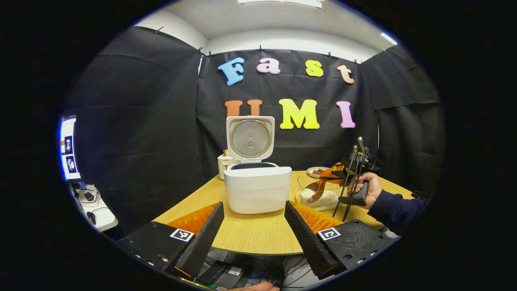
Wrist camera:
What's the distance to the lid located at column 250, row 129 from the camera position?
approximately 22.8 inches
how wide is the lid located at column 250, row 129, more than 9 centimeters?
yes
